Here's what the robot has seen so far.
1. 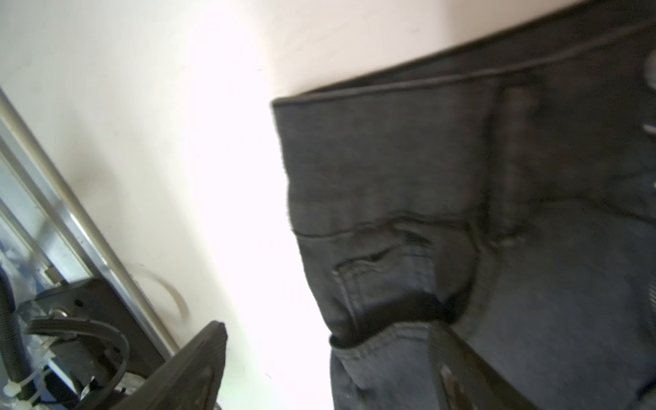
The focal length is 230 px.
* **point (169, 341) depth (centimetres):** 16.8
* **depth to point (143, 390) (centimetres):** 6.1
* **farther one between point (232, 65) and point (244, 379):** point (244, 379)
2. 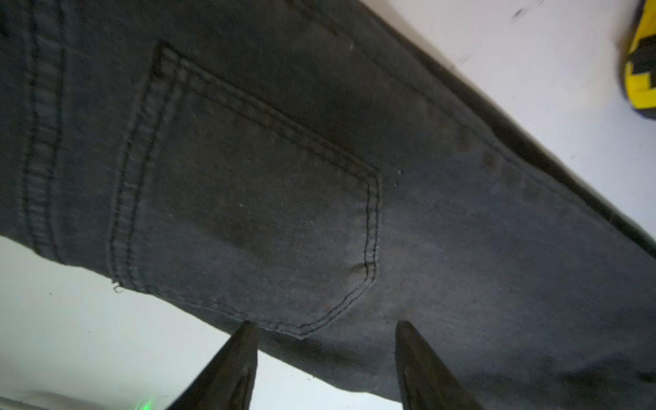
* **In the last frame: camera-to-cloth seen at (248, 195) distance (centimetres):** 11.6
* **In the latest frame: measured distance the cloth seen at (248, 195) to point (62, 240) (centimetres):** 8.7
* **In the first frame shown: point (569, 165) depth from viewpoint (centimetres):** 8.9
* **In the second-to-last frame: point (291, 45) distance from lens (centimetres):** 9.6
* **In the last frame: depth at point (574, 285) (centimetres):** 16.6
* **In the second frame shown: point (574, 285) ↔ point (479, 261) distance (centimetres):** 8.4
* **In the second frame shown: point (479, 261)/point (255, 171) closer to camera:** point (255, 171)
